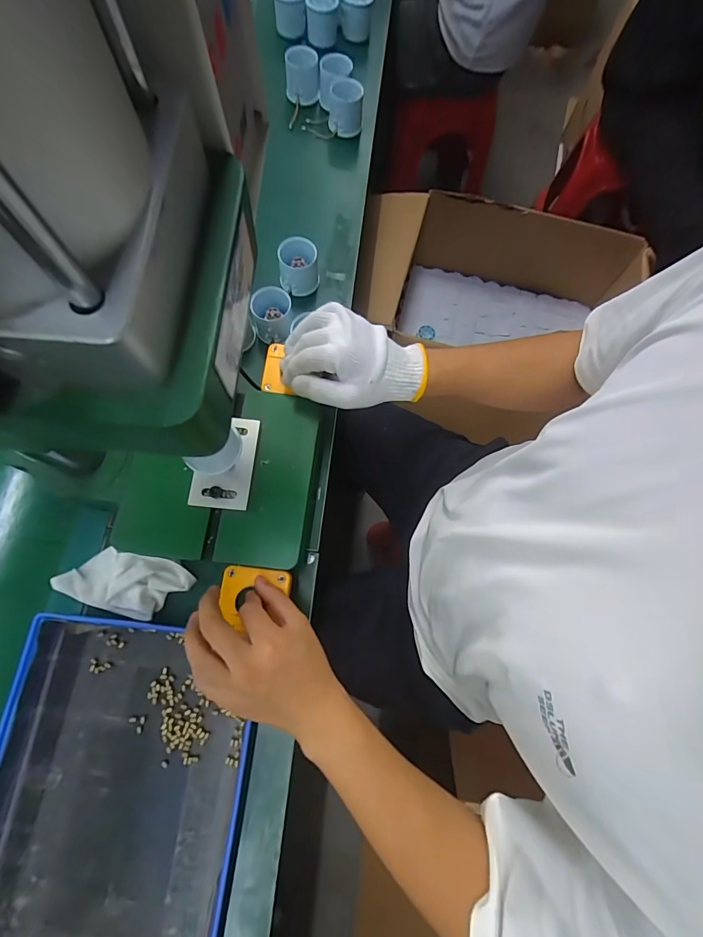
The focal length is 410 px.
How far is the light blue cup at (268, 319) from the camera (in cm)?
52.4
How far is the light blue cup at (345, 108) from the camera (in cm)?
64.5
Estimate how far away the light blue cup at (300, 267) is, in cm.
54.9
